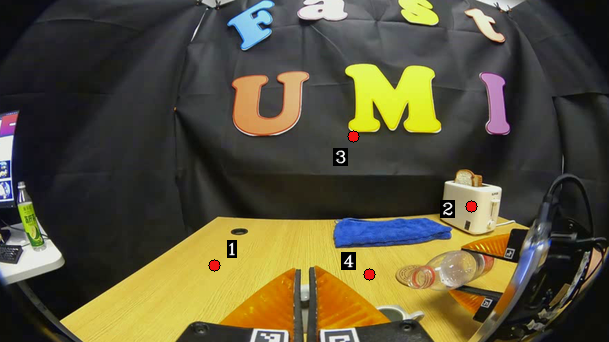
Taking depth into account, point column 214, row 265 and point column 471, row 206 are 657 mm apart.
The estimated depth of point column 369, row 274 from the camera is 348 mm.
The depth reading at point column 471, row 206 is 465 mm.
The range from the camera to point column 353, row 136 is 673 mm.
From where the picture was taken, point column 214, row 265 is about 370 mm away.
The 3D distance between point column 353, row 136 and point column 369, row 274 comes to 472 mm.
